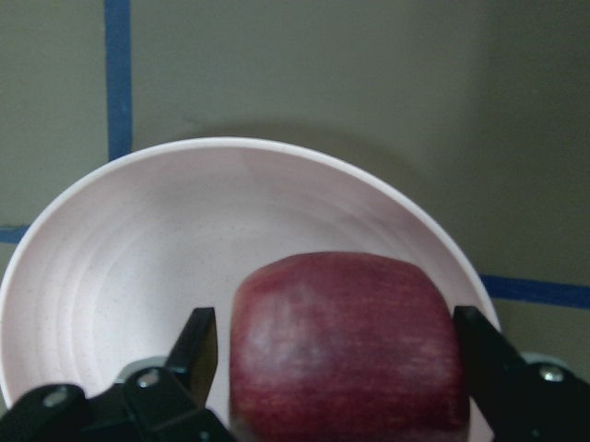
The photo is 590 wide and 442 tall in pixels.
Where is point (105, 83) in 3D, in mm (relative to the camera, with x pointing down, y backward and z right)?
(-52, -165, -75)

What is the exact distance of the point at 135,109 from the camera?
0.167 meters

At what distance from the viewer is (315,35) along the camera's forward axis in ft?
0.509

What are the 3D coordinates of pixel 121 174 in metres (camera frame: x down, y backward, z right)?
(-0.016, -0.150, -0.063)

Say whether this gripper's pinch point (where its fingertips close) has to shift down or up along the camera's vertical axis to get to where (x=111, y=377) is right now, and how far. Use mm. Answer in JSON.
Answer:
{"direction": "down", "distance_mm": 31}

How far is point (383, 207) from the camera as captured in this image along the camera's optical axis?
14.7cm

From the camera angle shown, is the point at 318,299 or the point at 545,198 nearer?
the point at 318,299

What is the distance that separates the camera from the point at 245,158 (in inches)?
5.82

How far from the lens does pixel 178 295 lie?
0.587 feet

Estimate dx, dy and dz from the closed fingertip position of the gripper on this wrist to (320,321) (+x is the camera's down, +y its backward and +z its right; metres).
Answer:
(-0.012, 0.046, -0.007)

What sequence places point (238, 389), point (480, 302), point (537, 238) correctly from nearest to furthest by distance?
point (238, 389)
point (480, 302)
point (537, 238)

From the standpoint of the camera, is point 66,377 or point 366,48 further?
point 66,377

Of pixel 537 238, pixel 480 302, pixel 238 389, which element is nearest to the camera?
pixel 238 389

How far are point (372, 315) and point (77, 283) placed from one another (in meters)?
0.125

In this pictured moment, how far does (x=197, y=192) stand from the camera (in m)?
0.161

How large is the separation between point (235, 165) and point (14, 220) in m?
0.107

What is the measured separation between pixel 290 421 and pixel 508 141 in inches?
4.90

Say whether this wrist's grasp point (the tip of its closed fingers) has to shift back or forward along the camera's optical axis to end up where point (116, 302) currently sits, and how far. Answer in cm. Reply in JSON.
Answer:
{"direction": "forward", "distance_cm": 2.1}

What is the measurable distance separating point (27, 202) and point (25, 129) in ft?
0.100

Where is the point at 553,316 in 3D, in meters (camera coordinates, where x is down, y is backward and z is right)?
(0.040, -0.178, 0.104)

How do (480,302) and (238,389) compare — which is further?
(480,302)

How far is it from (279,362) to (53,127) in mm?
133

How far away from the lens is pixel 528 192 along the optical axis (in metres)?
0.165

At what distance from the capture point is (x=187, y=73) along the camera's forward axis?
0.162 m

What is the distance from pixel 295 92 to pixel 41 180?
4.36 inches

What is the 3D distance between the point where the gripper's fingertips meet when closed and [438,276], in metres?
0.042

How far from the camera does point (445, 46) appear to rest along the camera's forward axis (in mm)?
153
